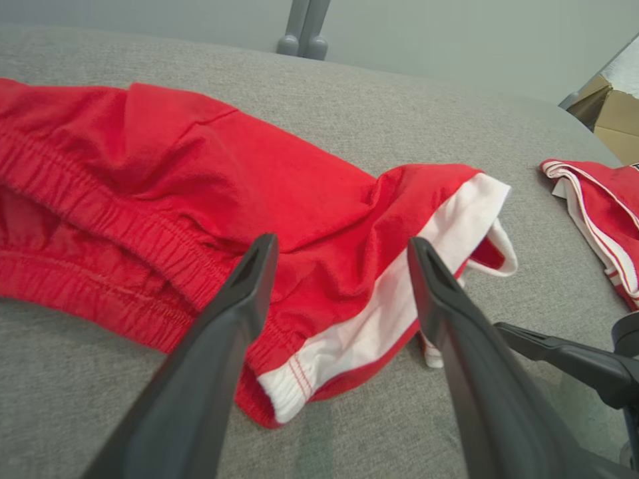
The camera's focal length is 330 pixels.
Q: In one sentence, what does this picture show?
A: The picture shows a rumpled red and white piece of clothing on a grey surface, seen past two dark gripper fingers.
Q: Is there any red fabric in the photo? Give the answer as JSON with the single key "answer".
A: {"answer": "yes"}
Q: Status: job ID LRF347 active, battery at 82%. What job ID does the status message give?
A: The job ID is LRF347.
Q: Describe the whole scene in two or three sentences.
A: A crumpled red garment with white trim lies on a grey surface, with two dark gripper fingers in front of it. More red fabric with white edging lies at the right, near part of a cardboard box. Another dark gripper-like part reaches in from the right edge.
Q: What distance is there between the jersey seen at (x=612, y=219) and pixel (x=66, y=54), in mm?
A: That's roughly 466 millimetres.
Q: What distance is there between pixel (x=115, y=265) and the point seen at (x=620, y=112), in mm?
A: approx 1402 millimetres
